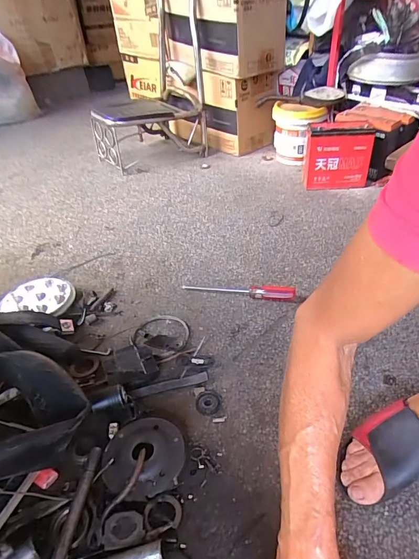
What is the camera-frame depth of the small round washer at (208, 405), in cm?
55.8
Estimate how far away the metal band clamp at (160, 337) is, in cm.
66.3
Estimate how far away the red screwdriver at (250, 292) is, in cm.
75.0
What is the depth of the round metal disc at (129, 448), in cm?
48.0
